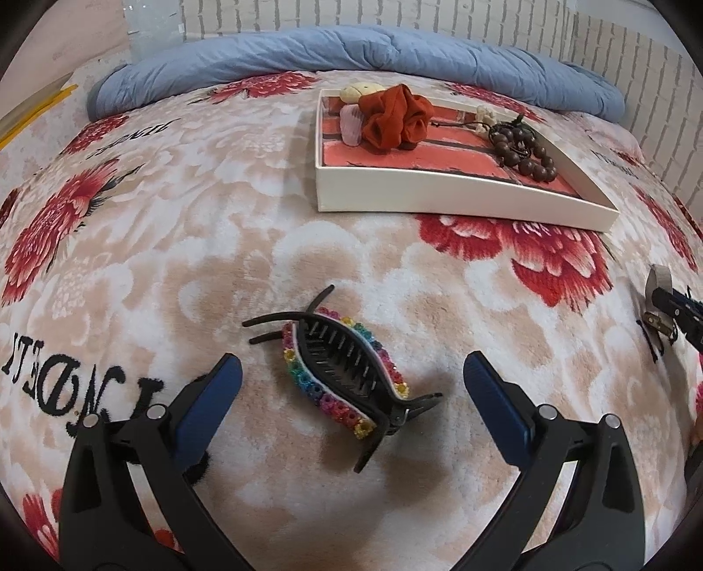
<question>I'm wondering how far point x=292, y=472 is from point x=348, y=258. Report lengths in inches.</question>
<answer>4.7 inches.</answer>
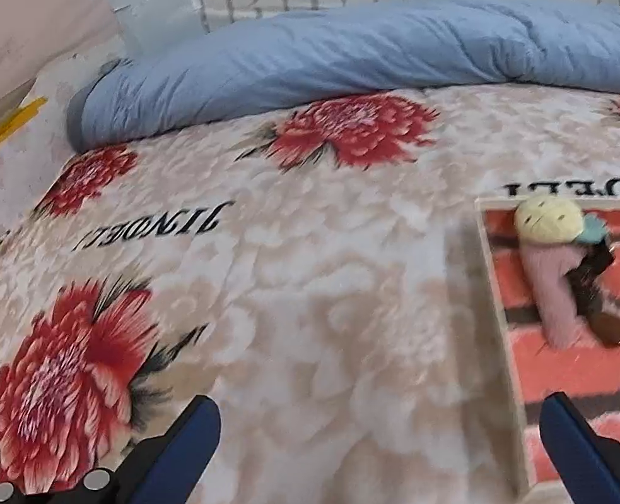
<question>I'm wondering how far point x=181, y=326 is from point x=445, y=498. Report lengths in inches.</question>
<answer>9.8 inches.</answer>
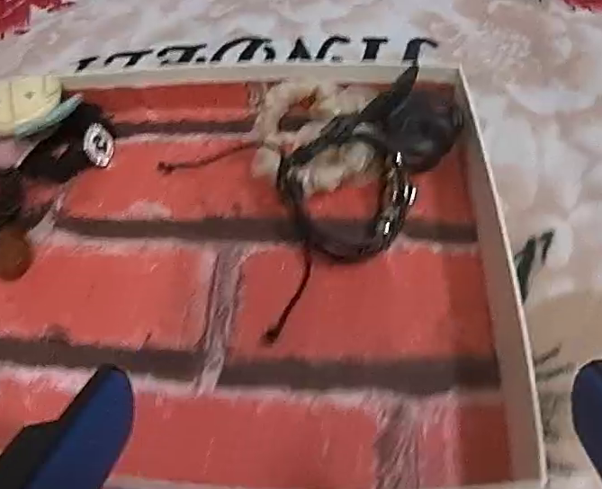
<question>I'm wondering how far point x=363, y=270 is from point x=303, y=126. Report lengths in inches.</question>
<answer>3.4 inches.</answer>
